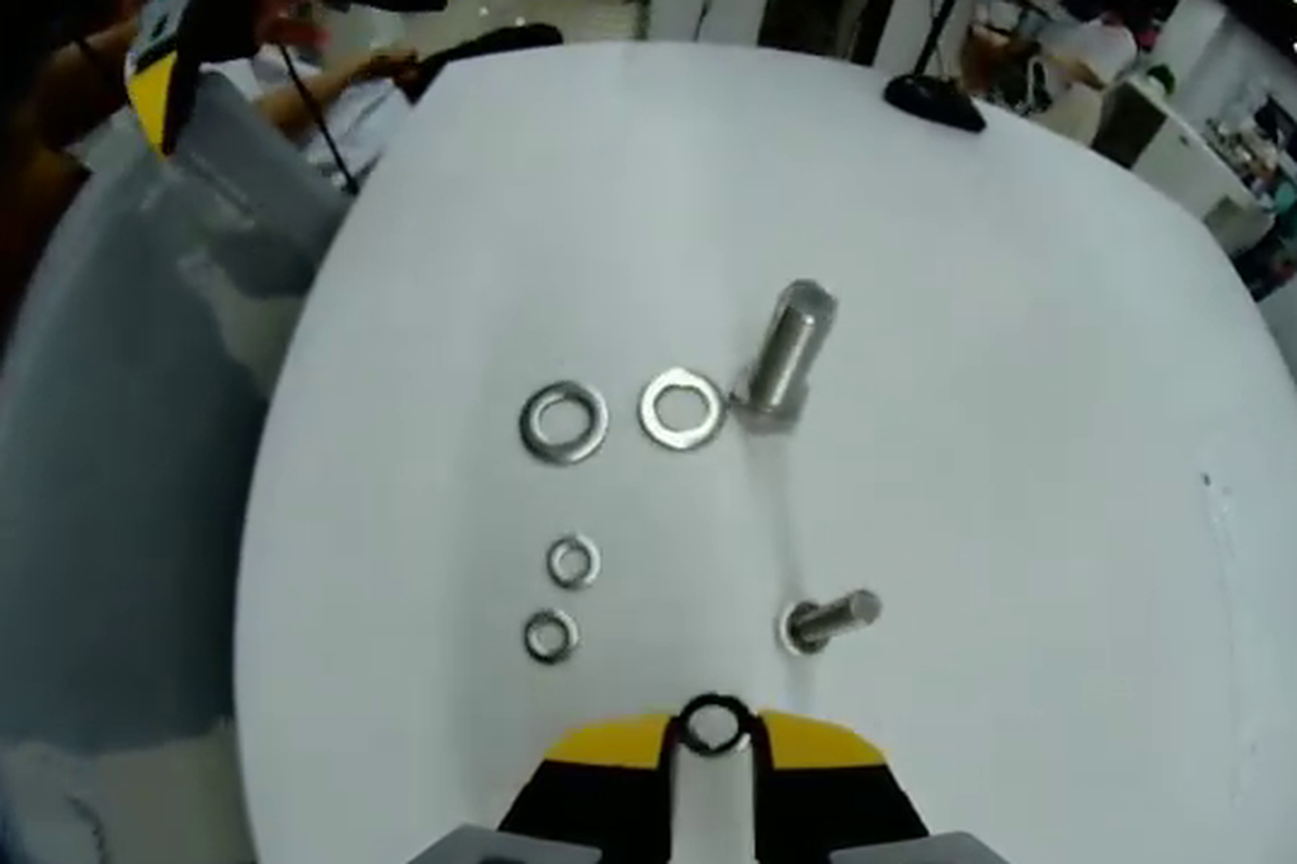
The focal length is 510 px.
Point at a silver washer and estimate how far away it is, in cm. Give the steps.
Location: (676, 378)
Edge pixels: (645, 392), (716, 428)
Size in the image = √((716 − 645)² + (428 − 392)²) = 80 px
Real size ≈ 3.3 cm
Distance from the camera = focal length × real size / size in the image = 510 × 3.3 / 80 = 21.0 cm
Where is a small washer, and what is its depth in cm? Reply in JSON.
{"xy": [552, 620], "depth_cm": 17.1}
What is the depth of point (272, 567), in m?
0.164
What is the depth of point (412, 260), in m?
0.228
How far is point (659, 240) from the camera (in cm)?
24.3
